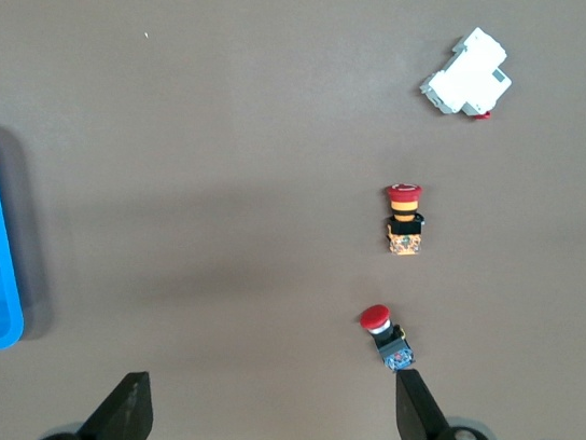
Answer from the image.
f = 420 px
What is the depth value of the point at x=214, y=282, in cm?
Depth: 51.1 cm.
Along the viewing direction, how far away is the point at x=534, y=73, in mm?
Estimated at 457 mm.
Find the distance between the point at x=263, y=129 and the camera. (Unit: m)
Depth: 0.474 m.
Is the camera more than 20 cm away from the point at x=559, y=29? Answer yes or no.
yes
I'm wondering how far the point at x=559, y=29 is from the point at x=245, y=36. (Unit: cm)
roughly 34.2 cm
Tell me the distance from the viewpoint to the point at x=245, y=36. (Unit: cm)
45.4 cm.
